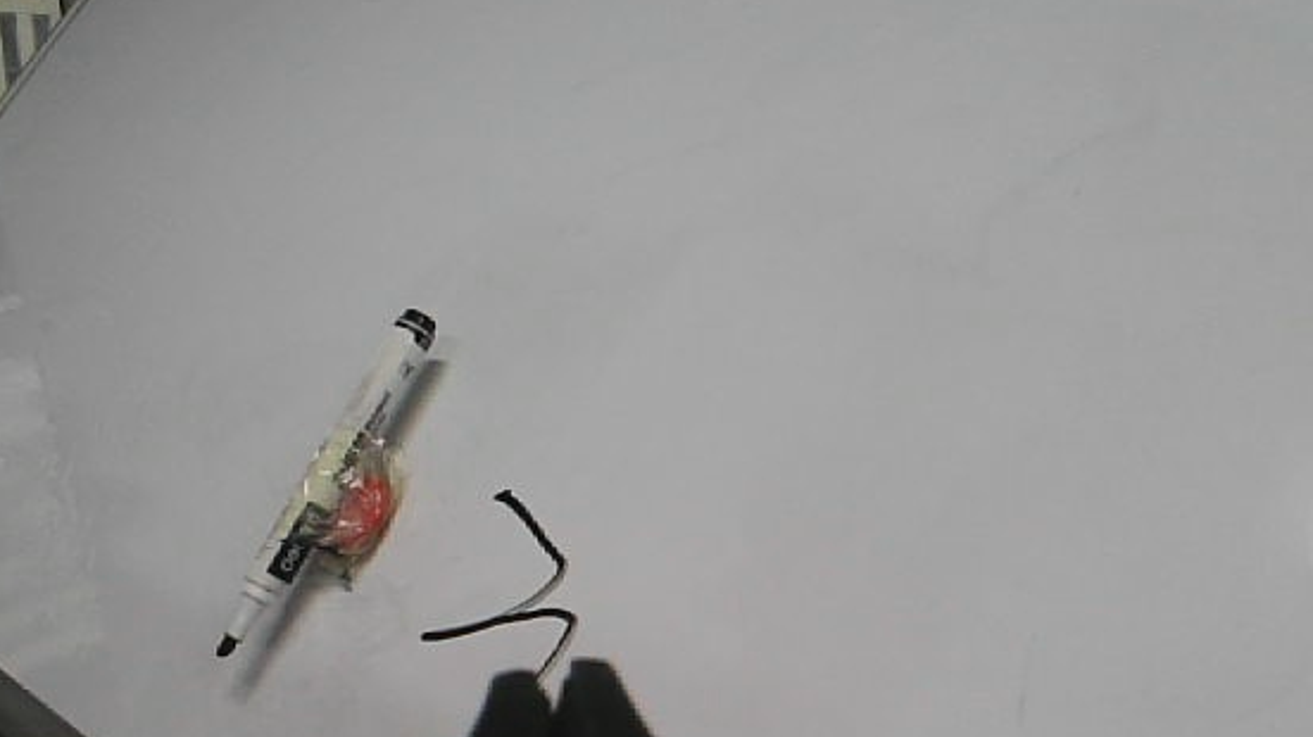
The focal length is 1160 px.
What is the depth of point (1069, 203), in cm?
32.6
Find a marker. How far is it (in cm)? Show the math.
Pixel: (369, 414)
Edge pixels: (222, 654), (427, 317)
Apparent size = √((427 − 222)² + (654 − 317)²) = 394 px
Physical size ≈ 14.3 cm
Distance from the camera = focal length × physical size / apparent size = 1160 × 14.3 / 394 = 42.1 cm
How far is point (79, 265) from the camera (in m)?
0.666
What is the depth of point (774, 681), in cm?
30.5
